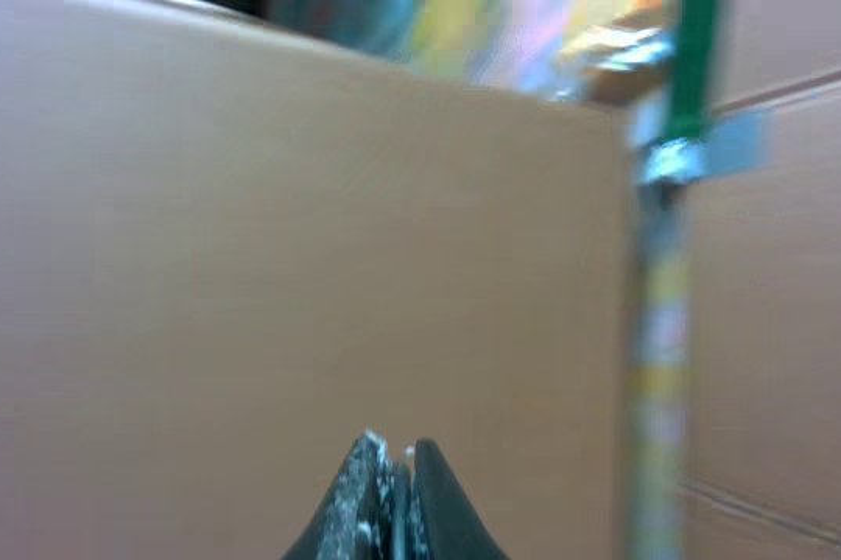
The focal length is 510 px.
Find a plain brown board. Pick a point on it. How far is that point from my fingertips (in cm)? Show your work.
Where the fingertips would meet: pixel (407, 463), depth: about 9.5 cm
Plain brown board: pixel (802, 231), depth: about 34.2 cm
Ahead = object depth - fingertip depth = 34.2 - 9.5 = 24.7 cm
Right of the fingertips: about 27.0 cm
Down from the fingertips: about -6.7 cm
Distance = sqrt(ahead^2 + right^2 + down^2) = sqrt(24.7^2 + 27.0^2 + (-6.7)^2) = 37.2 cm
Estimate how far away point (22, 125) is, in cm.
23.8
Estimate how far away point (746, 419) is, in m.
0.38
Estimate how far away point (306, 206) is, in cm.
30.1
